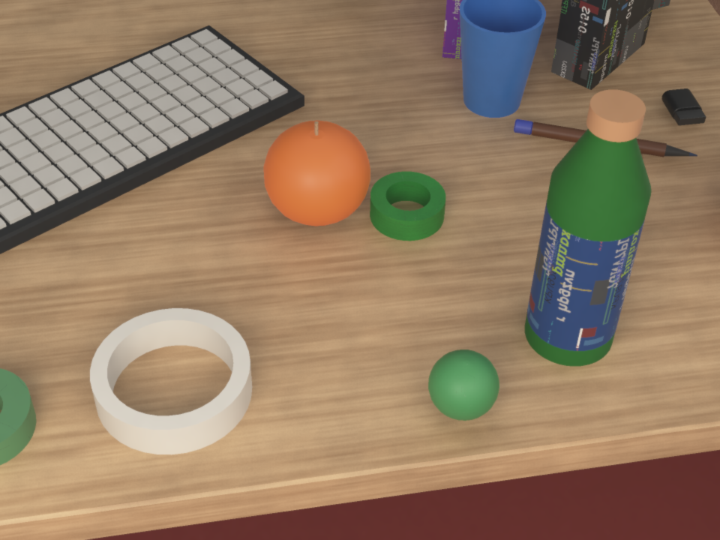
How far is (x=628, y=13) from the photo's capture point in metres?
0.929

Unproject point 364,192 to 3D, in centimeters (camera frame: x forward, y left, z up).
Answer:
(79.9, -0.3, 5.4)

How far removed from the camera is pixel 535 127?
35.06 inches

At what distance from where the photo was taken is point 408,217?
2.622 ft

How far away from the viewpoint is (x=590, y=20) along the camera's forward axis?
0.904m

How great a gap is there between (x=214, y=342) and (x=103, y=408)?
0.087 m

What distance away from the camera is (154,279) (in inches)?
30.66

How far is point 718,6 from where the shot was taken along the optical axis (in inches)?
59.83

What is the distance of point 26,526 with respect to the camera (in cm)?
64.7

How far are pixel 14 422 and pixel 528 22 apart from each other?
493mm

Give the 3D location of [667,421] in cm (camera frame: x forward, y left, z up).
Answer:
(70.0, -18.8, -9.3)

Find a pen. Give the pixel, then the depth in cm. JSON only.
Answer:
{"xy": [576, 133], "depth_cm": 88.5}

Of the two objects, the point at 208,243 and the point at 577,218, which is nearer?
the point at 577,218

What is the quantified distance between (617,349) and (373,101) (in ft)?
1.004

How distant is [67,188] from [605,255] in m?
0.388

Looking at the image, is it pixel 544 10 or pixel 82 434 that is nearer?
pixel 82 434

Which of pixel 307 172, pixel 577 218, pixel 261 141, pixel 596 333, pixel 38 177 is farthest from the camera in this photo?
pixel 261 141

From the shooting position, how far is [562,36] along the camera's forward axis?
930 mm
